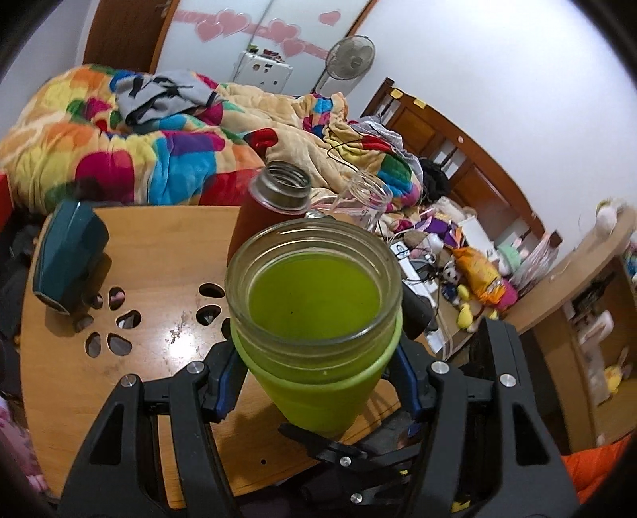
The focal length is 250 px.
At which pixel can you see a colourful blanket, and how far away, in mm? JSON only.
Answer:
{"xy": [151, 148], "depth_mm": 367}

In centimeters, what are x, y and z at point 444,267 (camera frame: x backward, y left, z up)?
(-85.3, -48.3, -3.9)

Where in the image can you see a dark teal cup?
[68,255]

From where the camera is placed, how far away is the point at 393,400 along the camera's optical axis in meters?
0.24

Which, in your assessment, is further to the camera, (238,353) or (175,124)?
(175,124)

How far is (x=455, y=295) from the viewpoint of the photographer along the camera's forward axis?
31.87 inches

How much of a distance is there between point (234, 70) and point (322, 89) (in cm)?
90.8

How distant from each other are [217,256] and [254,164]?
344 mm

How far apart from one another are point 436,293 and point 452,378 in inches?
28.81

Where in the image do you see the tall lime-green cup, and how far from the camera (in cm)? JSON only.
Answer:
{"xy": [315, 347], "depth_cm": 6.5}

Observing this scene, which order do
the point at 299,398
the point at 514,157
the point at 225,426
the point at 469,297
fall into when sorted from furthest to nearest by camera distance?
the point at 514,157 > the point at 469,297 > the point at 225,426 > the point at 299,398

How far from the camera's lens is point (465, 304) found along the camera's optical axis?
30.42 inches

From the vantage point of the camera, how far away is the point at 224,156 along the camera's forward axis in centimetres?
47.0

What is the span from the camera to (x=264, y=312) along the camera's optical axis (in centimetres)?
9.7

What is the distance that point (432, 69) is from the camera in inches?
42.85

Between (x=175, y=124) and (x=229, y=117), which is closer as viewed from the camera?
(x=175, y=124)

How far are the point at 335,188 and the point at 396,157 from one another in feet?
0.92

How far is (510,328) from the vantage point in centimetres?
11.8

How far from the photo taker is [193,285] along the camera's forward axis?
22.9cm

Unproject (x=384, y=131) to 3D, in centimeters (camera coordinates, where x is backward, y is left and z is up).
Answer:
(-82.9, -25.2, 48.2)
